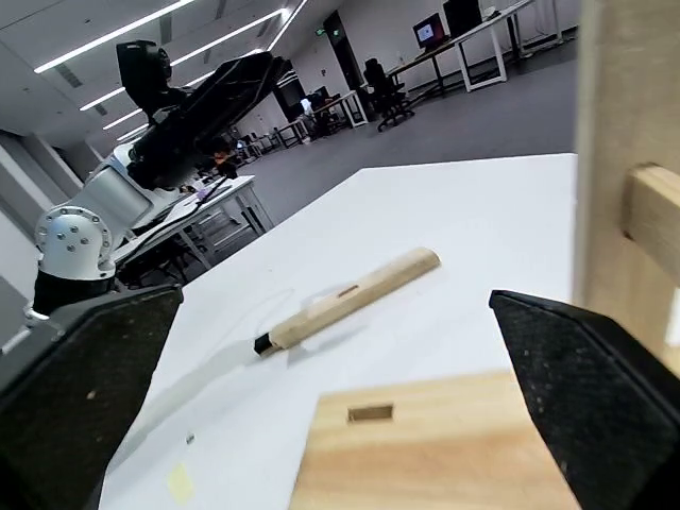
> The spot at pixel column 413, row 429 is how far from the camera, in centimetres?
~21.8 cm
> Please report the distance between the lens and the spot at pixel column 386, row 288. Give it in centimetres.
~36.7 cm
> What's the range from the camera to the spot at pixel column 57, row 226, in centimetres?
~27.4 cm
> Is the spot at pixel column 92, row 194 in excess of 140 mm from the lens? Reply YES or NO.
YES
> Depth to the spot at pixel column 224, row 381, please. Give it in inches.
~14.8 in
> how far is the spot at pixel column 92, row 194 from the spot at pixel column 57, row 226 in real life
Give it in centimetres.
~4.0 cm
